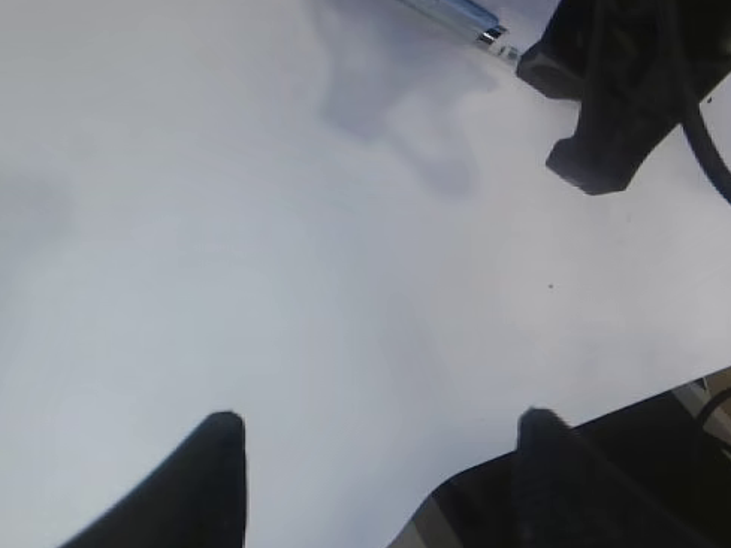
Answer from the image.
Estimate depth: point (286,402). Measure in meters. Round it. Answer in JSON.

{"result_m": 0.34}

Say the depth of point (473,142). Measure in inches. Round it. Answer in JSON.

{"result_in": 13}

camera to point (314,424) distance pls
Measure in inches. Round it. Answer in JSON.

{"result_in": 13}

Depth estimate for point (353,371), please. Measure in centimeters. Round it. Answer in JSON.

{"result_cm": 34}

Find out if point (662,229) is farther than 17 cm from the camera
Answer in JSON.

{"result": true}

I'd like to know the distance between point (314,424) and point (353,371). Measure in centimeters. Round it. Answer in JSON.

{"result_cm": 3}

